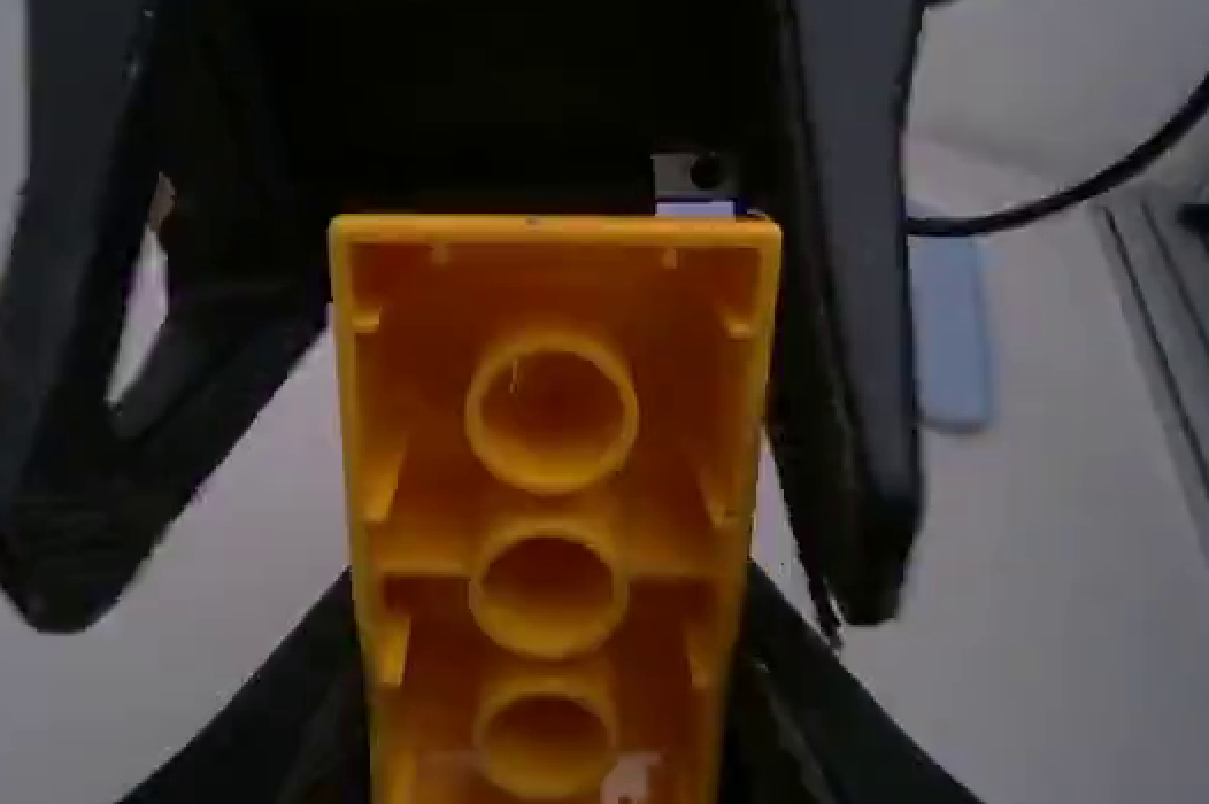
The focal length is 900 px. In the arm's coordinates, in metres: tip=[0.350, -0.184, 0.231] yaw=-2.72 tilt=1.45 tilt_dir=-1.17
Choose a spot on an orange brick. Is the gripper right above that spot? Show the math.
Orange brick: at (550, 511)
Going straight down, the gripper lands at: (550, 602)
Offset right in the image ≈ -0.003 m
Offset up in the image ≈ -0.012 m, ignoring height (the point only appears above the landing spot because of the viewpoint)
Image right, in the arm's axes = (cos(yaw), sin(yaw)) = (cos(-2.72), sin(-2.72)) = (-0.912, -0.409)
Image up, in the arm's axes = (-sin(yaw), cos(yaw)) = (0.409, -0.912)
Move = offset right · image right + offset up · image up = -0.003 · (-0.912, -0.409) + (-0.012) · (0.409, -0.912) = (-0.002, 0.012) m
Goal = tip + move = (0.350, -0.184) + (-0.002, 0.012) = (0.348, -0.172) m
Distance to move = √((-0.002)² + 0.012²) = 0.012 m
Lined up (within 0.02 m)? 0.012 < 0.02, so yes
